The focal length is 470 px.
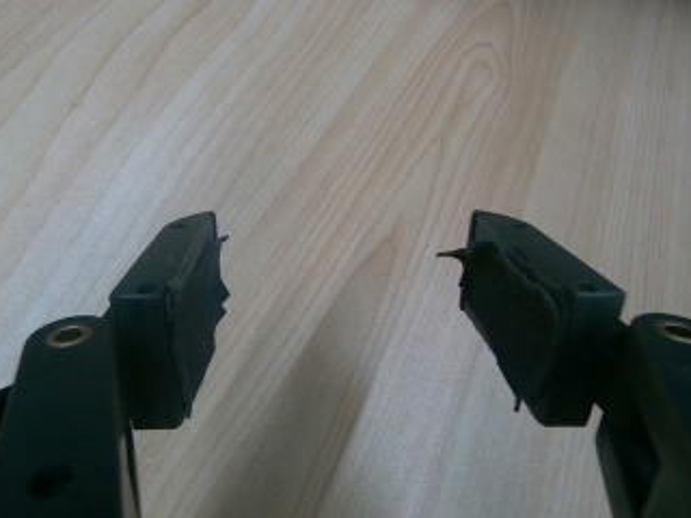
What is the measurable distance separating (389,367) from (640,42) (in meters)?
0.228

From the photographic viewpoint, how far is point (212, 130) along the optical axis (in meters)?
0.153

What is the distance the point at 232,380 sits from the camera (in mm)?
117

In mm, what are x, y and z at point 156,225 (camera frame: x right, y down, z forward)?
(-55, -10, 132)

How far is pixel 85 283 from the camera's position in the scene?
0.119m

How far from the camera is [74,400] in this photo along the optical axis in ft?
0.187

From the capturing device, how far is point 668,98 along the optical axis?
0.228m

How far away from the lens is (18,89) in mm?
142

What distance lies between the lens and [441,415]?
129 mm

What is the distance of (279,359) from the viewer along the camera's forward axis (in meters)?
0.123

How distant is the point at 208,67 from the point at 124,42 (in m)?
0.031

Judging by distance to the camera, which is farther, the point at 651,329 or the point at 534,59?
the point at 534,59

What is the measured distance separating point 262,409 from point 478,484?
0.059 m

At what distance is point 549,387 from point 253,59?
0.496ft

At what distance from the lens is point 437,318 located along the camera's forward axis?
142 millimetres

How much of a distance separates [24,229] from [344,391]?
9.8cm

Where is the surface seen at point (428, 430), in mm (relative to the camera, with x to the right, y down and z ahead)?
(22, 46, 126)

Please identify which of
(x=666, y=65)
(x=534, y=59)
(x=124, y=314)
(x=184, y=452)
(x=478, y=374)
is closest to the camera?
(x=124, y=314)

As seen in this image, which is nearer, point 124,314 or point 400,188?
point 124,314

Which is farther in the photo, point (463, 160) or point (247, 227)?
point (463, 160)

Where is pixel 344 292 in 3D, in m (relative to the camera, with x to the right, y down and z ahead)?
(-0.001, 0.010, 0.138)

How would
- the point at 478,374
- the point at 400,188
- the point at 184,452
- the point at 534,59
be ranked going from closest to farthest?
1. the point at 184,452
2. the point at 478,374
3. the point at 400,188
4. the point at 534,59

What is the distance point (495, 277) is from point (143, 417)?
0.226ft
